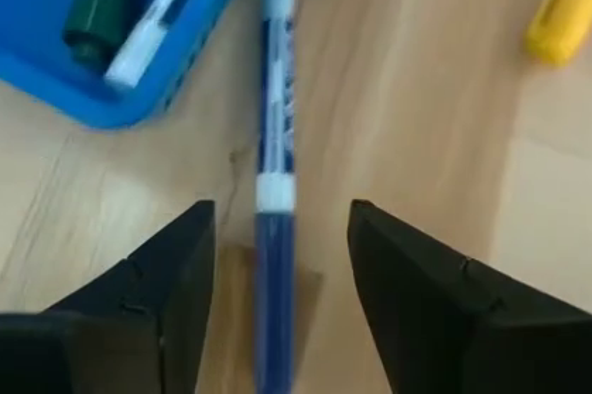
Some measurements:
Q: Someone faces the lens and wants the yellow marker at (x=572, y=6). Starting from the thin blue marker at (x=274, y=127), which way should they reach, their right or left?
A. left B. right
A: A
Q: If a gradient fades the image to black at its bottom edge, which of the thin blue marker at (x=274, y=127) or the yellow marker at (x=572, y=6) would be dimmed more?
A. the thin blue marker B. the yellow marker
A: A
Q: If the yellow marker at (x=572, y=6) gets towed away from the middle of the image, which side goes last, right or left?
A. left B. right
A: A
